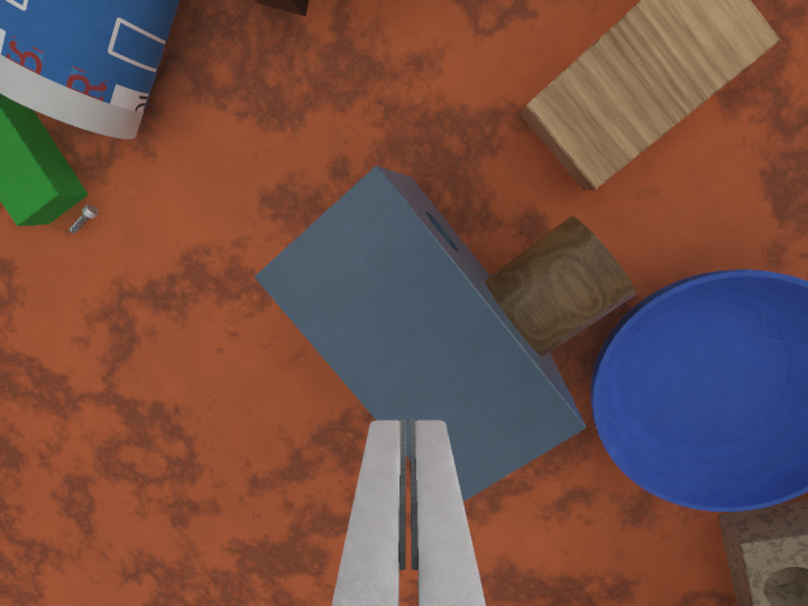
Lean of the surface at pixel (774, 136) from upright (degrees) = 90
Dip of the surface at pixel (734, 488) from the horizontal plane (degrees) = 70
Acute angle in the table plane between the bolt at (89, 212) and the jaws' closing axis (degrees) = 38
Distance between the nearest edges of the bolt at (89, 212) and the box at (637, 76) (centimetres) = 24.5
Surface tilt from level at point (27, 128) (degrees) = 90
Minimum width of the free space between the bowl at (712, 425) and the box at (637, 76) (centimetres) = 5.4
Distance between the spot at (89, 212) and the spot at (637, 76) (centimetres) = 29.3
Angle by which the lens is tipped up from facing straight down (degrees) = 16
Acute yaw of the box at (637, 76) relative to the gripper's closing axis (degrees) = 41
